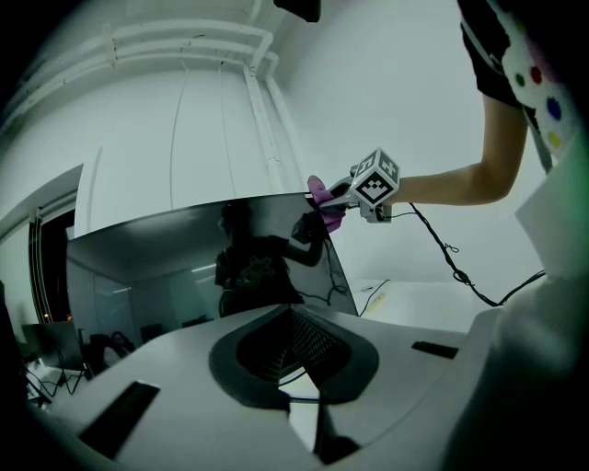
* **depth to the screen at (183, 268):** 0.201 metres.
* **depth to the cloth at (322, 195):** 0.347 metres.
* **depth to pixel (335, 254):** 0.340 metres.
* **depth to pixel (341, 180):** 0.338 metres.
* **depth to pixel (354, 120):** 0.658 metres.
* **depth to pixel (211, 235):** 0.238 metres.
